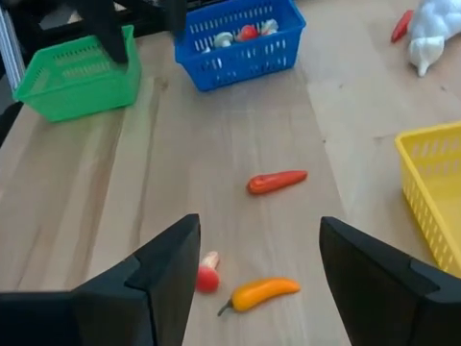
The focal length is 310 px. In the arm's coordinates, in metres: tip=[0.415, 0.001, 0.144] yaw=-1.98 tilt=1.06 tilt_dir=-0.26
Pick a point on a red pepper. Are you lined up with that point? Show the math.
Red pepper: at (276, 181)
Where the gripper would land if lowered vertically: (299, 328)
Gap right in the picture ≈ -0.005 m
Gap up in the picture ≈ 0.122 m
Picture right, in the arm's axes = (cos(yaw), sin(yaw)) = (cos(-1.98), sin(-1.98)) = (-0.398, -0.917)
Picture up, in the arm's axes = (-sin(yaw), cos(yaw)) = (0.917, -0.398)
Move = gap right × picture right + gap up × picture up = -0.005 × (-0.398, -0.917) + 0.122 × (0.917, -0.398) = (0.114, -0.044) m
Goal = tip + move = (0.415, 0.001) + (0.114, -0.044) = (0.529, -0.043) m
Length of the move = √(0.114² + (-0.044)²) = 0.122 m
Lined up (within 0.02 m)? 0.122 ≥ 0.02, so no
